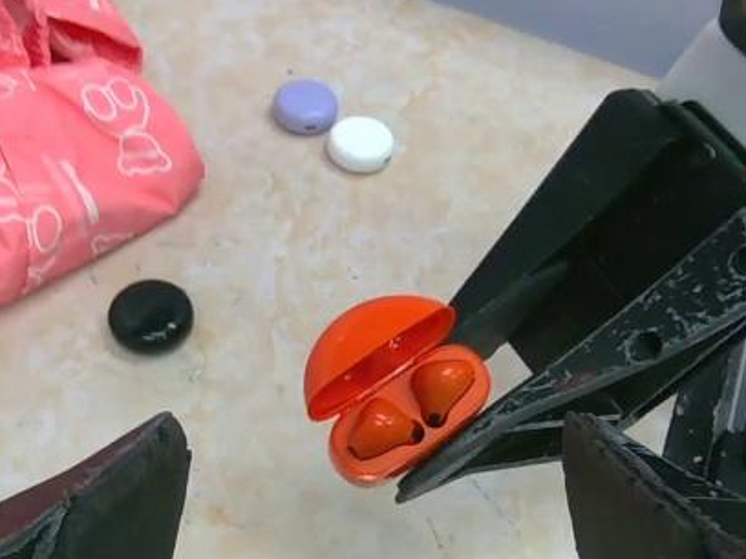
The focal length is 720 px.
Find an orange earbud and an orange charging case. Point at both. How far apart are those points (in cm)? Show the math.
Orange earbud: pixel (384, 430), depth ≈ 18.1 cm
Orange charging case: pixel (368, 357), depth ≈ 17.9 cm
Difference across the image ≈ 1.9 cm
Depth difference = 18.1 − 17.9 = 0.2 cm
Distance = √(difference across the image² + depth difference²) = √(1.9² + 0.2²) = 1.9 cm
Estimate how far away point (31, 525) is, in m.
0.09
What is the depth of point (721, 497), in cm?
9.9
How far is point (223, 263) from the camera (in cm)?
46.4
